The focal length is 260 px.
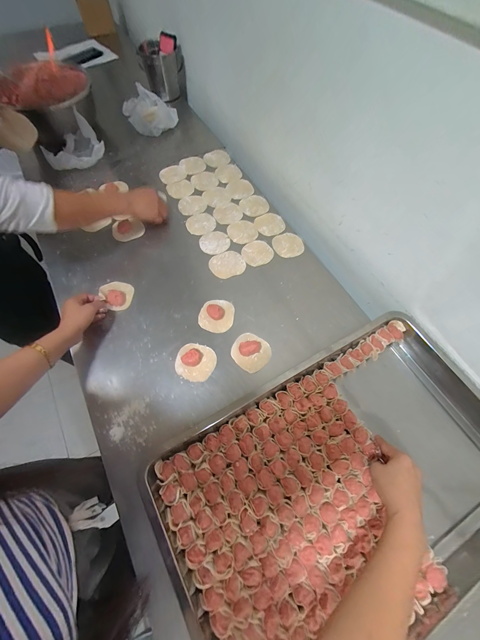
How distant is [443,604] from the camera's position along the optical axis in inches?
14.05

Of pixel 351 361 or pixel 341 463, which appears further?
pixel 351 361

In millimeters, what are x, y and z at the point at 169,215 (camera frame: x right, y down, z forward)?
(-196, -291, 717)

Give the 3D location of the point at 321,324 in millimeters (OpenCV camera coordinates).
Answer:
(182, 9, 580)

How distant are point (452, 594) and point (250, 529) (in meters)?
0.29

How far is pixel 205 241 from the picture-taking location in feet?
2.20

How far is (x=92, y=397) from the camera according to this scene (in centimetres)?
49.4

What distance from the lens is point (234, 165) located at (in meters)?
0.78

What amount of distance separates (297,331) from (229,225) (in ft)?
1.12

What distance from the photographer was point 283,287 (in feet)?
1.99

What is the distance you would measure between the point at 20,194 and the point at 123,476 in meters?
0.50

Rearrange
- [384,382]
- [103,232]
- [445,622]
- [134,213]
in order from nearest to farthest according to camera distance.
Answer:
1. [445,622]
2. [384,382]
3. [134,213]
4. [103,232]

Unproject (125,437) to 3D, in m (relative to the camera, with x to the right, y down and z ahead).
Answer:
(-0.209, 0.213, 0.471)

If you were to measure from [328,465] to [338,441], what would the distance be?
4.2cm

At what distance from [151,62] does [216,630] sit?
1.29 m

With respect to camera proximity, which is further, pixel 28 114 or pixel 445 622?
pixel 28 114

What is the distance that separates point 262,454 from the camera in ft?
1.44

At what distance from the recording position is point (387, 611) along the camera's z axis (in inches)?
9.93

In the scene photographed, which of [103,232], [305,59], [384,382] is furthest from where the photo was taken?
[305,59]

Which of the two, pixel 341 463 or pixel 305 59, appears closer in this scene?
pixel 341 463

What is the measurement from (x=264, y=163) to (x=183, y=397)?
69.9cm

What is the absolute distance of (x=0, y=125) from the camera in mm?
576

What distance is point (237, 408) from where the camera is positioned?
450 millimetres
